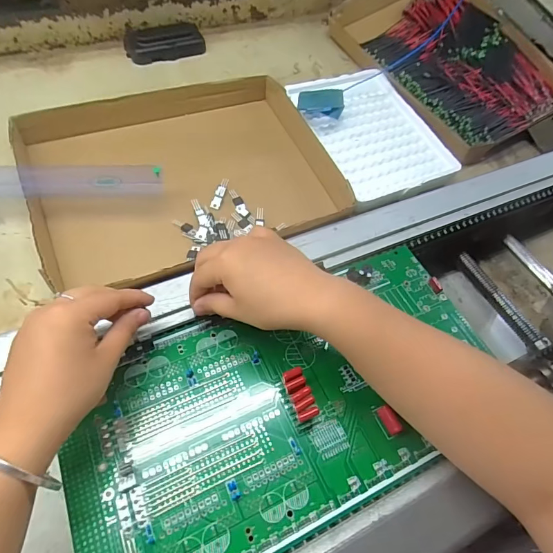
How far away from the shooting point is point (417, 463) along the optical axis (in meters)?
0.30

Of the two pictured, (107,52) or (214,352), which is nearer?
(214,352)

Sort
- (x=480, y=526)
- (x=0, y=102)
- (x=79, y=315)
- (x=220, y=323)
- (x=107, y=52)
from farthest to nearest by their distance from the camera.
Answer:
(x=107, y=52) → (x=0, y=102) → (x=220, y=323) → (x=480, y=526) → (x=79, y=315)

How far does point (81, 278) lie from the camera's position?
1.205 ft

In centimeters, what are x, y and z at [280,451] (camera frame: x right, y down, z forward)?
(0.3, 13.4, 30.0)

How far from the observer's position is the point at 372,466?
0.30 m

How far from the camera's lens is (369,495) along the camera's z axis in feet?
0.95

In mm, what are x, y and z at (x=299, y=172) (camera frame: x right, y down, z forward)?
(28, -127, 480)

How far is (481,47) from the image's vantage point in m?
0.57

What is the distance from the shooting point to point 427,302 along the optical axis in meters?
0.39

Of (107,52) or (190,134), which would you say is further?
(107,52)

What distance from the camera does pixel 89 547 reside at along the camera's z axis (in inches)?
10.16

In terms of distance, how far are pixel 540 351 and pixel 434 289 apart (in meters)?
0.16

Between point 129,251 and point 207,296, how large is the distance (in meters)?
0.12

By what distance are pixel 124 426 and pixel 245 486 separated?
0.10 m

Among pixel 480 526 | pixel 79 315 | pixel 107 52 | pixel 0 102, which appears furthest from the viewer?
pixel 107 52

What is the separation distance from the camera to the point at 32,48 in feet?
1.68

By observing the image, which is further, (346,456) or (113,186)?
(113,186)

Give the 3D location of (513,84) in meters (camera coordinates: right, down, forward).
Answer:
(0.333, -0.269, 0.552)

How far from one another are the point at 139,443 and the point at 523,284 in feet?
1.69

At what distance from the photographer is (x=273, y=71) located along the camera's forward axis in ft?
1.85

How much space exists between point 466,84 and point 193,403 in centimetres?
54.0

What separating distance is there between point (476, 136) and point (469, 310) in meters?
0.23
